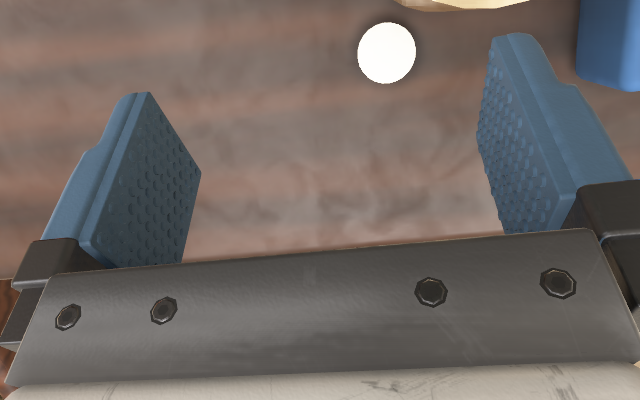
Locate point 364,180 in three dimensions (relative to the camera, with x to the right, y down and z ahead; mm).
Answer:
(27, -12, 254)

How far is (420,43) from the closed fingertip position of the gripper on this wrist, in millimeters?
120

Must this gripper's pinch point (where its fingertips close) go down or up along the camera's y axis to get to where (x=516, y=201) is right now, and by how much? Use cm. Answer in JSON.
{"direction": "down", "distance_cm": 2.6}

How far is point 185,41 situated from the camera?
0.759 feet

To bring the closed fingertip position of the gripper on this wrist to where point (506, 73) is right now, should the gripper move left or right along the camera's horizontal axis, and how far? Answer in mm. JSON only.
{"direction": "right", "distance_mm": 43}

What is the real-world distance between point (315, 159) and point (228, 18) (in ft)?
0.299

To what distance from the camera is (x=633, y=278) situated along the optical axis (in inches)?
2.56

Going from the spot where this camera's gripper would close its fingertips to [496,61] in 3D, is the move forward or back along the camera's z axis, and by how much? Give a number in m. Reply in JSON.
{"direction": "back", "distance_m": 0.024}

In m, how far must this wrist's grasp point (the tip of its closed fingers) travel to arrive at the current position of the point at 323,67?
0.112

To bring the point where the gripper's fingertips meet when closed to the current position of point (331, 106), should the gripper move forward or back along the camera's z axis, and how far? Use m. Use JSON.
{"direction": "forward", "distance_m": 0.109}

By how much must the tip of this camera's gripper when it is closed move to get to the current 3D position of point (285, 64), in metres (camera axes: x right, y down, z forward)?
(-0.020, -0.049, 0.102)

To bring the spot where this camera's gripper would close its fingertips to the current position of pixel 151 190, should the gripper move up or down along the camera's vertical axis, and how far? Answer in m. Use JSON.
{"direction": "down", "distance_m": 0.023}

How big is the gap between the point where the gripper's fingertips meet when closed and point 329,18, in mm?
115

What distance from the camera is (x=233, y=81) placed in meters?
0.238

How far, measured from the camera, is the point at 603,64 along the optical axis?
0.187 metres

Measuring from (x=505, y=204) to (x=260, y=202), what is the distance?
17.9 centimetres

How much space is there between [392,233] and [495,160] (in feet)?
0.514

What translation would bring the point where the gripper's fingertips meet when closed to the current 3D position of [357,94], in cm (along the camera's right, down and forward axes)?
(2.0, -3.3, 10.5)

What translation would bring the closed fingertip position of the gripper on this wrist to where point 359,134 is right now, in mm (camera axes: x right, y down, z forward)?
(22, -12, 114)

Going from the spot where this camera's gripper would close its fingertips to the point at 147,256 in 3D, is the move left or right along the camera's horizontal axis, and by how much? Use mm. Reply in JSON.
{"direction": "left", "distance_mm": 47}
